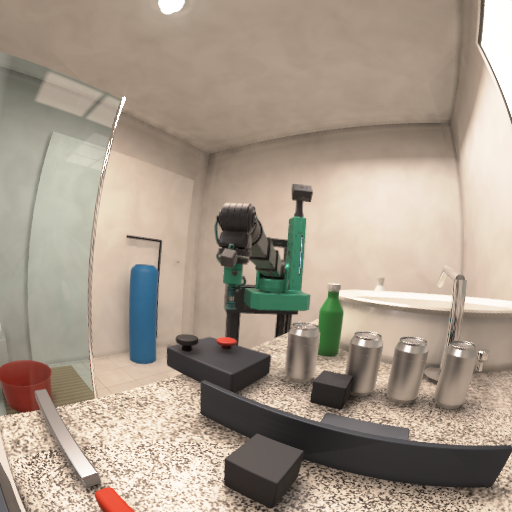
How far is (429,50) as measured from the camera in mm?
1079

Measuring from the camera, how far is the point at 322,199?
258.6cm

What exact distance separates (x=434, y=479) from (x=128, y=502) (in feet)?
1.042

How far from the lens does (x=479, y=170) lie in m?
1.227

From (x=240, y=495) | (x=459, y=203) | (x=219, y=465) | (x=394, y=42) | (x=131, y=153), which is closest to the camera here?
(x=240, y=495)

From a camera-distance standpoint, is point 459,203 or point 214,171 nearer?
point 459,203

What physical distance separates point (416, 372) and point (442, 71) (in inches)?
86.05

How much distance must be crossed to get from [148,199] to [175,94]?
121.0 centimetres

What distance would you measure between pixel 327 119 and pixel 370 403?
2680mm

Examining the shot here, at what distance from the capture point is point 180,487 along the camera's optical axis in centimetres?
17.7

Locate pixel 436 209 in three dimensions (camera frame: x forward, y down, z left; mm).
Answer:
(1944, -434, -1686)

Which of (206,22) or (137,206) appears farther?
(137,206)

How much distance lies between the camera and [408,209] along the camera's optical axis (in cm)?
209.8

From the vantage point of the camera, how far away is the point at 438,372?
0.450m

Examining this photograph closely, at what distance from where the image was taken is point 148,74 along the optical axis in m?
1.715

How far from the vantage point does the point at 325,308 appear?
2.151 ft

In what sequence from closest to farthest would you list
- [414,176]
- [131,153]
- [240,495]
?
[240,495] → [414,176] → [131,153]

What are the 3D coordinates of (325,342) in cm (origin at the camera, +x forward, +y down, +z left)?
(64.0, 23.2, -18.6)

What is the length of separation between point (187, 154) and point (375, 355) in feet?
11.170

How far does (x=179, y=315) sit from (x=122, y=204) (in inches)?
62.35

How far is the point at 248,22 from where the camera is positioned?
119.1 centimetres

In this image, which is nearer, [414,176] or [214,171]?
[414,176]

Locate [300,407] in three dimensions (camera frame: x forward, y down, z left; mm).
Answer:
(375, 256, -75)
